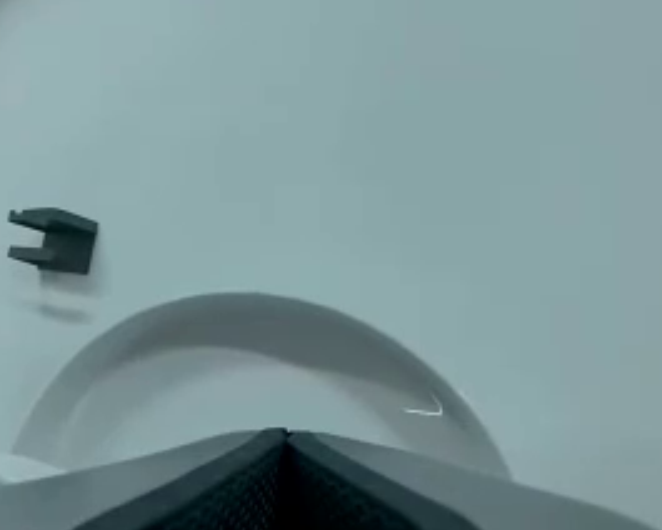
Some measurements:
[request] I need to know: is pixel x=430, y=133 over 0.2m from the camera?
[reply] yes
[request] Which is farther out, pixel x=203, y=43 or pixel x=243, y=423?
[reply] Pixel x=203, y=43 is deeper.
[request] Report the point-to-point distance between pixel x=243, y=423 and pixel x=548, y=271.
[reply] It comes to 0.356m.
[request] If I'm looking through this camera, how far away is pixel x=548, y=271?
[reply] I'd estimate 0.397m.
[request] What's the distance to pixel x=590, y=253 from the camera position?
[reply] 0.387m, roughly.
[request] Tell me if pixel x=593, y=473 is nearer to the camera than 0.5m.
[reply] yes
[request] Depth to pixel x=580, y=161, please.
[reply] 0.409m.
